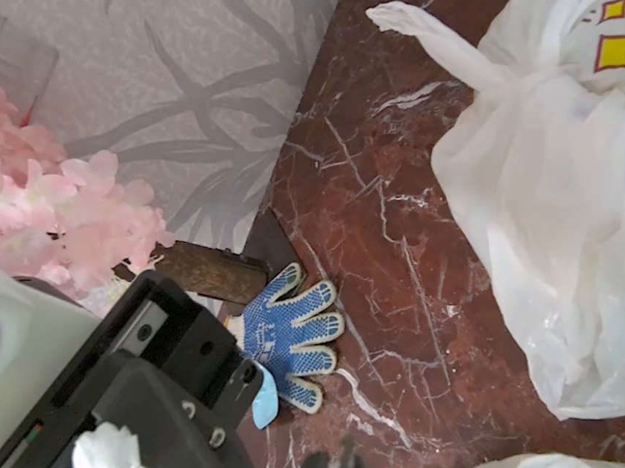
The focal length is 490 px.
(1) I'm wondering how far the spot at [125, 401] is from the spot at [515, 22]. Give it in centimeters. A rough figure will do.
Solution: roughly 31 cm
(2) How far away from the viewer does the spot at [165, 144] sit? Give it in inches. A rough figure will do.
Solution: 28 in from the camera.
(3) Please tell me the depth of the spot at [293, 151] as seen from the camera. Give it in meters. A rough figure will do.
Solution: That's 0.69 m.
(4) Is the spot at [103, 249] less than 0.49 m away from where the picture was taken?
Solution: Yep
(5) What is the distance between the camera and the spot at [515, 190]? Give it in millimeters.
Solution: 285 mm or so.
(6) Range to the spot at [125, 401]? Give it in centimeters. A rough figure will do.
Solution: Somewhere near 16 cm.
